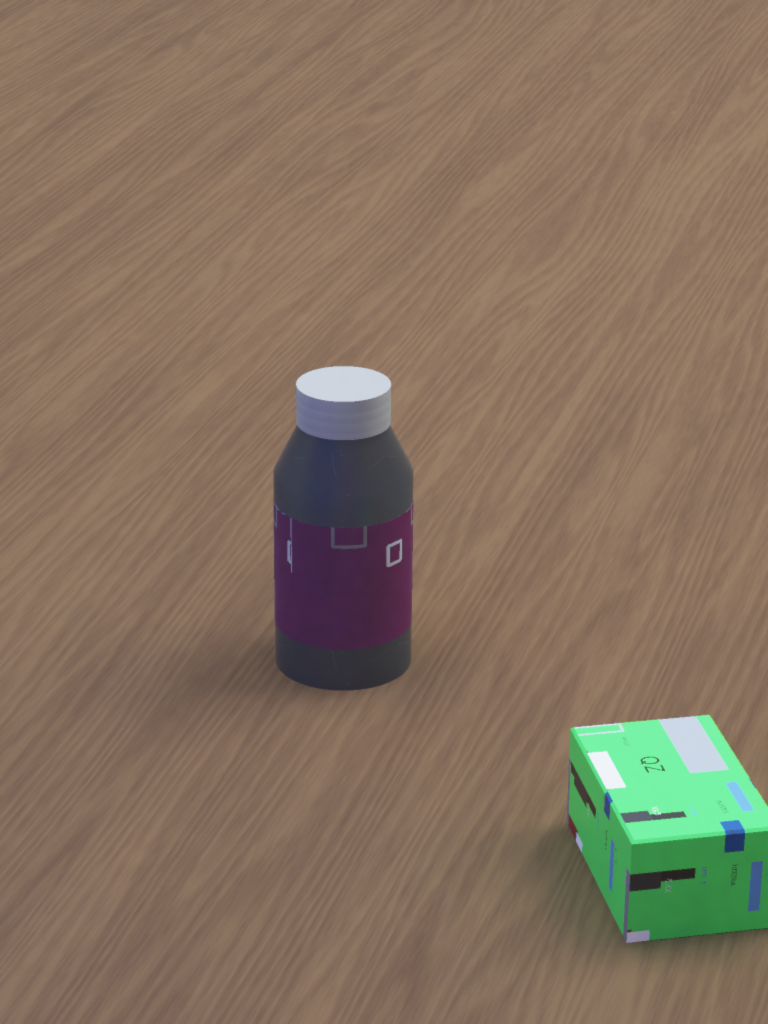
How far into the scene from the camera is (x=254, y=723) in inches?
33.45

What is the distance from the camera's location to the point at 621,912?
0.74 m

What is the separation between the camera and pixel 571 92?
1514mm

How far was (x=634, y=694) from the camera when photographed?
0.87 m

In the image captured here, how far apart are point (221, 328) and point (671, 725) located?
44.0 cm

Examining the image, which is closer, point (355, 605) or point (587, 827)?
point (587, 827)

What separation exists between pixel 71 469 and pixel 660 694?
274mm

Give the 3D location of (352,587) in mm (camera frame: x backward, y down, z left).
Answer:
(-854, 24, 10)

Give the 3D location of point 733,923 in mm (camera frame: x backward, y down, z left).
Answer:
(-742, 113, -96)

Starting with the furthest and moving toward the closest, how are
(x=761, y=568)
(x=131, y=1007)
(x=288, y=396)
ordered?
(x=288, y=396)
(x=761, y=568)
(x=131, y=1007)

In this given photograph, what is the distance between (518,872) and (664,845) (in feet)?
0.20

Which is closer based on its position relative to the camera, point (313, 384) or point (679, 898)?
point (679, 898)

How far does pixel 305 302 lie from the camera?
1.20 metres

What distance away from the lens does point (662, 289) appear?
121.9 cm

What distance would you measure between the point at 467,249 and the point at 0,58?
1.397 feet

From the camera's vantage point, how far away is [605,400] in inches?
43.19

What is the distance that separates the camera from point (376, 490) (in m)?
0.84
